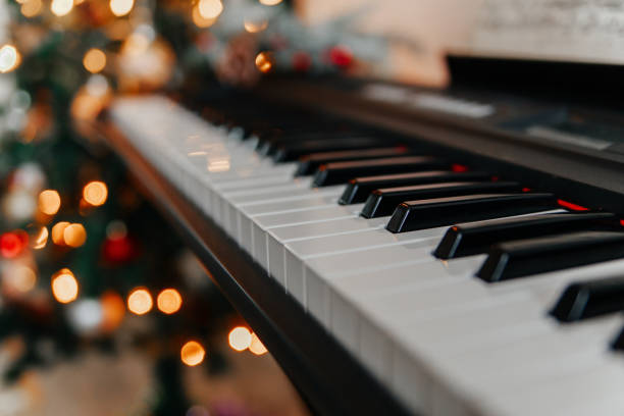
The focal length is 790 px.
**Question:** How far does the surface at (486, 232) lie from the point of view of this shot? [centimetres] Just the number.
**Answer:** 33.7

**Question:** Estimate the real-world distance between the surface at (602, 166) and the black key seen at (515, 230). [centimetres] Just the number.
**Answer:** 8.0

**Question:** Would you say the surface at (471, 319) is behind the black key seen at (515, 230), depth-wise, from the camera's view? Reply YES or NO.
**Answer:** NO.

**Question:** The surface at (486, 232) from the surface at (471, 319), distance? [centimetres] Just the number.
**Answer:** 6.4

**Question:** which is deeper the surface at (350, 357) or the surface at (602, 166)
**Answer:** surface at (602, 166)

